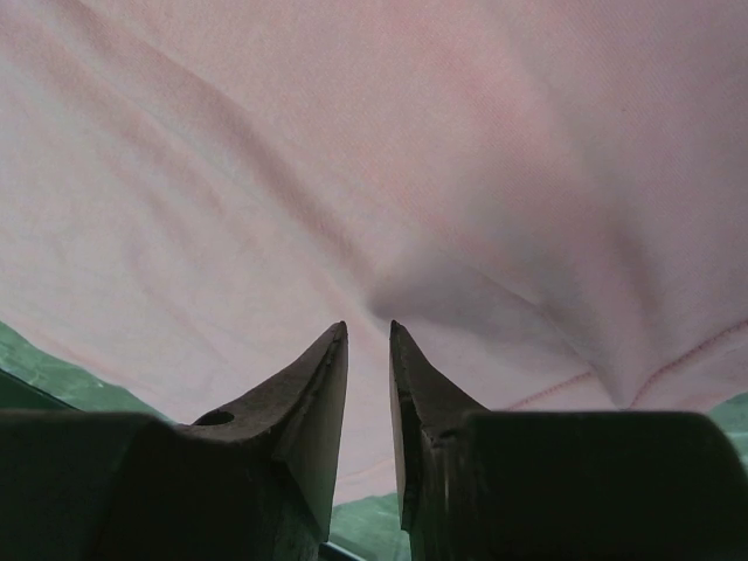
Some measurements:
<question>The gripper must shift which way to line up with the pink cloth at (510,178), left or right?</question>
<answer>Right</answer>
